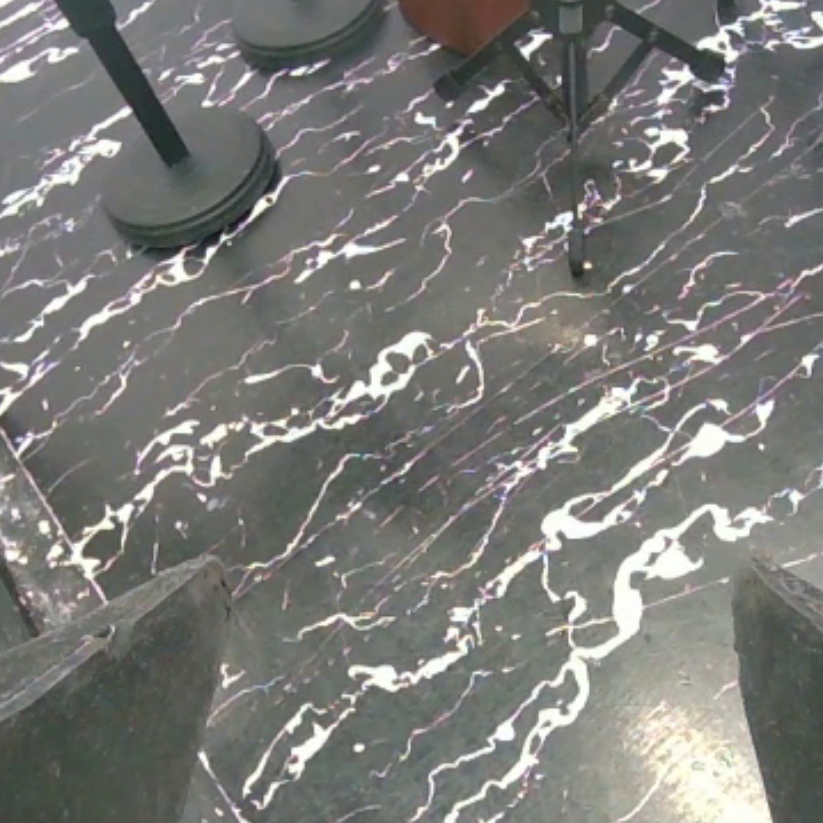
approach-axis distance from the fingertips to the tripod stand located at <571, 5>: 34.4 centimeters
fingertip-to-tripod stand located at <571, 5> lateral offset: right 4.1 centimeters
